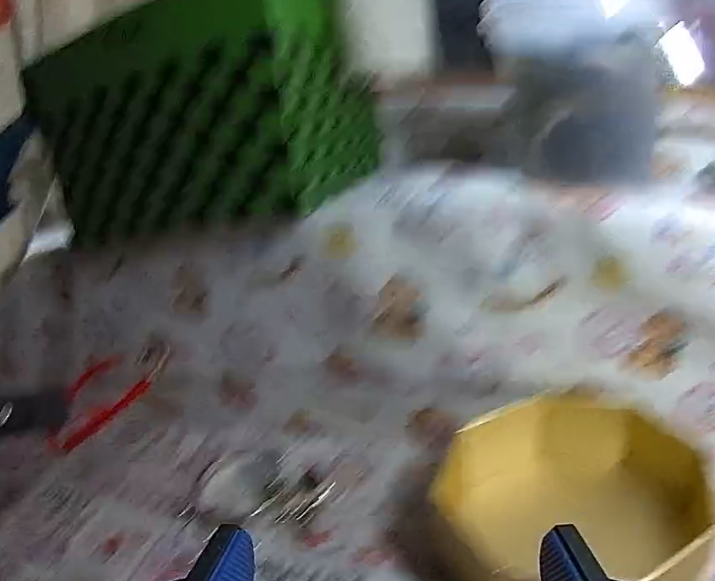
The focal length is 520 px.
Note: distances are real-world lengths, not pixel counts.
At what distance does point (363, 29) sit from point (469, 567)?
25.8cm

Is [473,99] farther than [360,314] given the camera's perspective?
Yes

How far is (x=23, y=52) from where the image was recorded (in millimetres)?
269

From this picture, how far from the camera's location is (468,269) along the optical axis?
0.805 feet

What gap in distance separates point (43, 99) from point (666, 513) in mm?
416

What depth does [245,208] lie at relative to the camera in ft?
0.82

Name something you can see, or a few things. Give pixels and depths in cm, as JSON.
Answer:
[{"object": "yellow octagonal box", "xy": [576, 495], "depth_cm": 22.4}]

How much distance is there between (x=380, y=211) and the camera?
0.825 ft

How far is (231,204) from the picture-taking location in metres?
0.25

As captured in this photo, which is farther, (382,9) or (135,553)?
(382,9)

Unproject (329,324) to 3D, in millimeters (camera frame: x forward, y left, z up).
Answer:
(283, 15, -19)

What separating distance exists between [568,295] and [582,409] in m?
0.06

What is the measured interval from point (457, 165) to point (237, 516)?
0.830ft

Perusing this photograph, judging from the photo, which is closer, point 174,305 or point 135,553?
point 135,553

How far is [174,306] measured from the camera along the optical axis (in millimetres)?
316

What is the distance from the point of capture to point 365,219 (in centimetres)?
25.5

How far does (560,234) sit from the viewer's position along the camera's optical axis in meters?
0.22

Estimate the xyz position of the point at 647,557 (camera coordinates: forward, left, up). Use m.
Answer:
(0.177, -0.127, -0.112)
